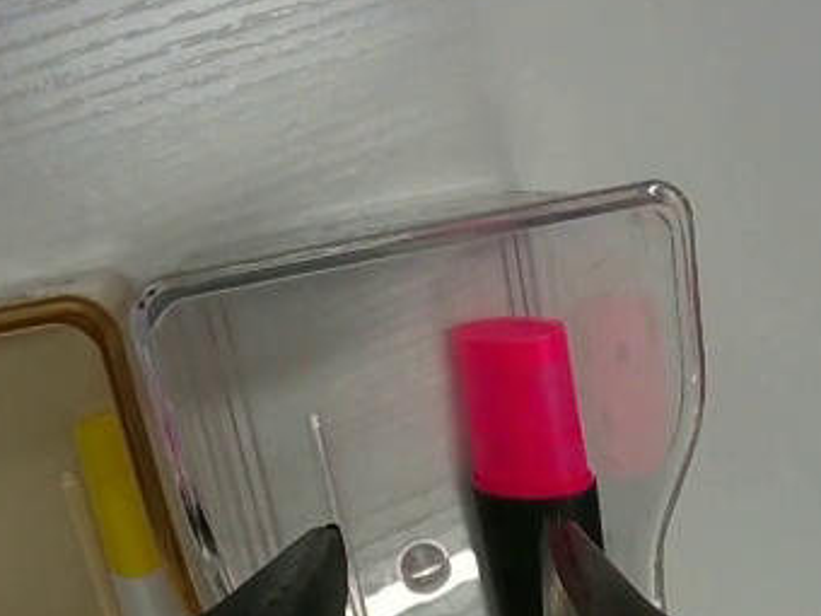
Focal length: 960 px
The straight-line distance between the gripper tips and the highlighter located at 532,479 is 1.8 inches.
